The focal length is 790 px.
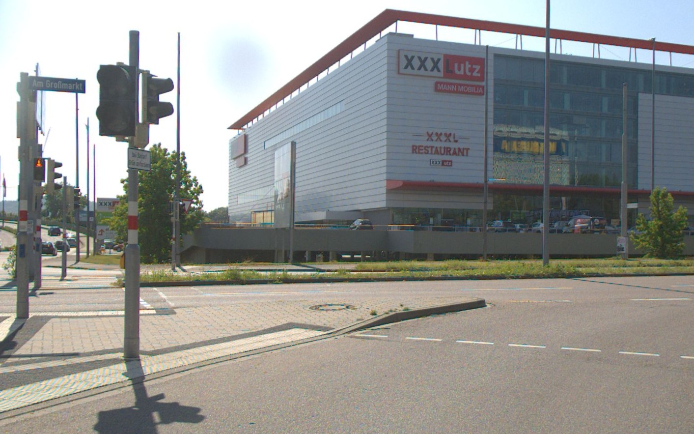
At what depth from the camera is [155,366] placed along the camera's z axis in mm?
8434

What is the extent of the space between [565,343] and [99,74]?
6445 millimetres

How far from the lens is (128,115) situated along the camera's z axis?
347 inches

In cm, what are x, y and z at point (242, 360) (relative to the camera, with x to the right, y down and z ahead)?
(-117, 153, 895)

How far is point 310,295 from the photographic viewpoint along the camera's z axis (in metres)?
16.7

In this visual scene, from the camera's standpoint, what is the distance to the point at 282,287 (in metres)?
19.2

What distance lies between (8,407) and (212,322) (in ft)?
17.3

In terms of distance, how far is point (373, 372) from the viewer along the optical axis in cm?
830

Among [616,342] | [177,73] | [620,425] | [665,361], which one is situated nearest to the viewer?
[620,425]

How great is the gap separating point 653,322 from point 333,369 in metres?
6.14

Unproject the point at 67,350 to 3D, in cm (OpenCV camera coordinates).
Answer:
(-325, 148, 938)

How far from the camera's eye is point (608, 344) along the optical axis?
10194 millimetres

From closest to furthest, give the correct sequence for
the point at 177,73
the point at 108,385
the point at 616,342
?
the point at 108,385 → the point at 616,342 → the point at 177,73

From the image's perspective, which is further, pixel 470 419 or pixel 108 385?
pixel 108 385

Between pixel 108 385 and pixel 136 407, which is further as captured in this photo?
pixel 108 385

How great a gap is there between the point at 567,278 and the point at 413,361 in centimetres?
1481

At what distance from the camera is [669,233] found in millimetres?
47179

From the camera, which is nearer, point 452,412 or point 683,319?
point 452,412

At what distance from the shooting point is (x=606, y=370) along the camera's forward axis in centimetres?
852

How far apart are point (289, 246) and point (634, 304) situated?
36.4m

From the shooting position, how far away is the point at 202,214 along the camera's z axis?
5440 centimetres

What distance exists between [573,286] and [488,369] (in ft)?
39.4

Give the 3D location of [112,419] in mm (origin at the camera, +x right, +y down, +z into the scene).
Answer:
(-1819, 1493, 6227)
